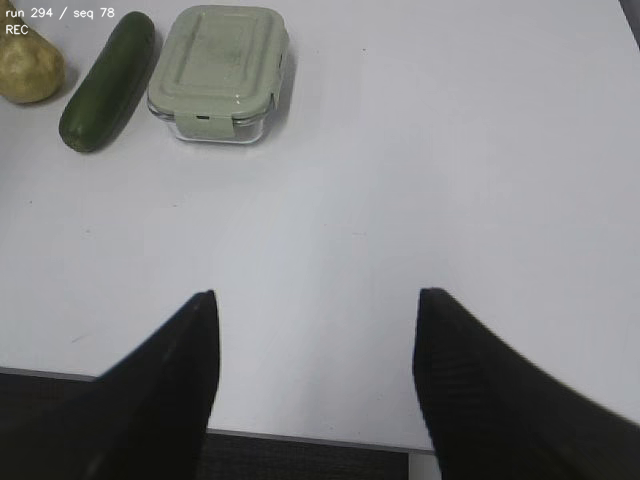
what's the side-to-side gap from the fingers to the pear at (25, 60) 247 mm to the left
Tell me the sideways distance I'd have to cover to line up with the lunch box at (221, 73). 71 mm to the left
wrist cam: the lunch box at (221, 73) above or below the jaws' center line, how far 18 mm up
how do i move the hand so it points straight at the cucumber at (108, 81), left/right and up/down 173 mm to the left and 7 mm up
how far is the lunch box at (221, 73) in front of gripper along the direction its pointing about 311 mm
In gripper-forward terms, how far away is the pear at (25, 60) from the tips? about 356 mm
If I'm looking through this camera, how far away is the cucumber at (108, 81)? about 424 mm
